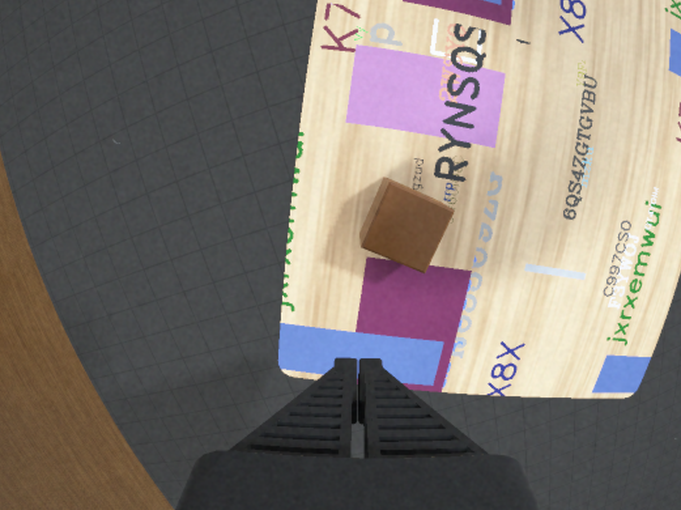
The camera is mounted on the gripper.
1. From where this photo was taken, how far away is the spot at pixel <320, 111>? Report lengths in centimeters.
21.3 cm.
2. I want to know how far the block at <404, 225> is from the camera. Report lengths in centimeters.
19.3 cm.
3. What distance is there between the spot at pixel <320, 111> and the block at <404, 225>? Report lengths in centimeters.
7.8 cm.
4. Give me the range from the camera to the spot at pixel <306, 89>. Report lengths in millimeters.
210 mm.
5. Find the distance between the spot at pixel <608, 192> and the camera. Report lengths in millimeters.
219 mm.
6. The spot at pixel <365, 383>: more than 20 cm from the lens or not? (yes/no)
No.
